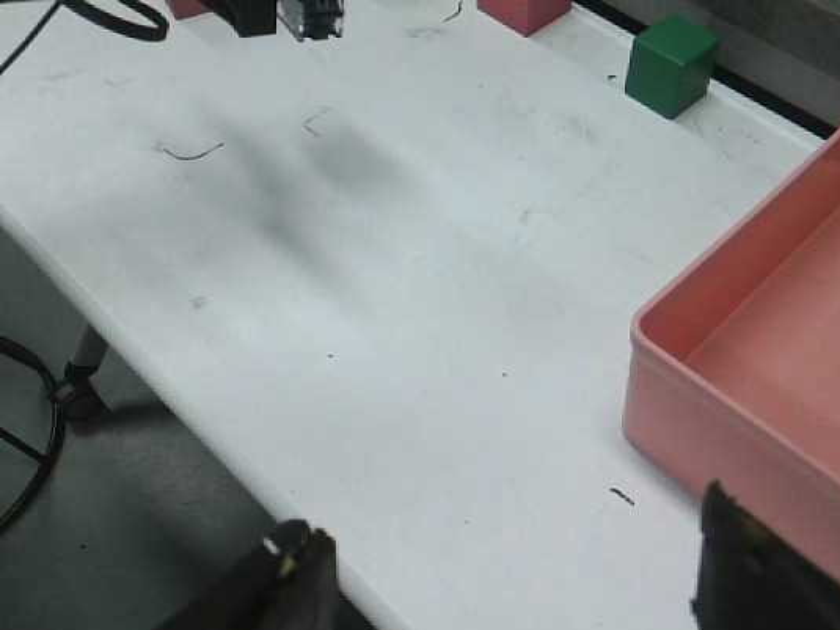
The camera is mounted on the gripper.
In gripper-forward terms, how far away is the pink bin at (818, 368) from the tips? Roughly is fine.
35 centimetres
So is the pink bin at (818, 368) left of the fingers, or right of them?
Right
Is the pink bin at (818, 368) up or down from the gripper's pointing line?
Down
